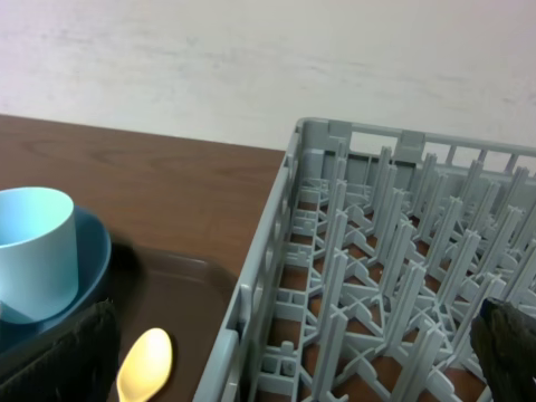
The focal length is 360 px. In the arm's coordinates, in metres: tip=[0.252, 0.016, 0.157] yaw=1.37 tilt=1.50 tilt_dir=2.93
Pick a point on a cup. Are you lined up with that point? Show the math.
Cup: pixel (12, 250)
Spot straight below the gripper: below the picture
Error right in the picture ≈ -0.170 m
Error up in the picture ≈ 0.114 m
Picture right, in the arm's axes = (cos(yaw), sin(yaw)) = (cos(1.37), sin(1.37)) = (0.199, 0.980)
Picture up, in the arm's axes = (-sin(yaw), cos(yaw)) = (-0.980, 0.199)
Move = error right × picture right + error up × picture up = -0.170 × (0.199, 0.980) + 0.114 × (-0.980, 0.199) = (-0.146, -0.144) m
Goal = tip + move = (0.252, 0.016) + (-0.146, -0.144) = (0.106, -0.128) m
Length of the move = √((-0.146)² + (-0.144)²) = 0.205 m
Lined up (within 0.02 m)? 0.205 ≥ 0.02, so no
